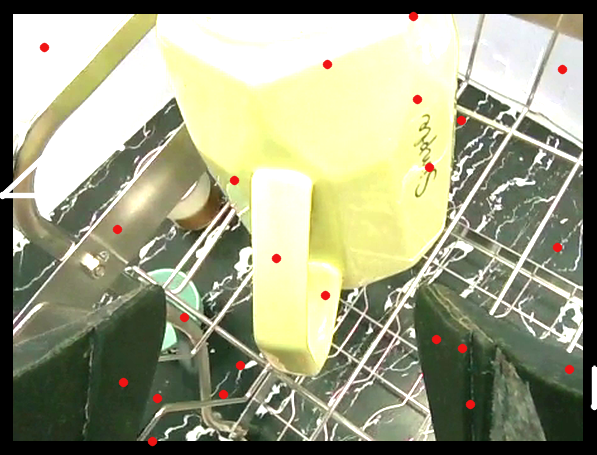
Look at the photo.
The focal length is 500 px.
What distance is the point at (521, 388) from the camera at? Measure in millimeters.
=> 76 millimetres
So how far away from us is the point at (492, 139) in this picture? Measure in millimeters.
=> 576 millimetres
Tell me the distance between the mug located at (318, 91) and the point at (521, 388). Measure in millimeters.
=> 68 millimetres
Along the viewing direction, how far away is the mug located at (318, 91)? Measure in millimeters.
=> 103 millimetres
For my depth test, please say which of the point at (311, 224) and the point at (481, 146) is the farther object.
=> the point at (481, 146)
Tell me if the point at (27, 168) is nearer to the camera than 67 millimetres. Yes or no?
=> no
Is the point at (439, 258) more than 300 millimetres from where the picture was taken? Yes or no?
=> yes
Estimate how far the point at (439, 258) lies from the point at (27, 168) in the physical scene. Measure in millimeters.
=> 447 millimetres
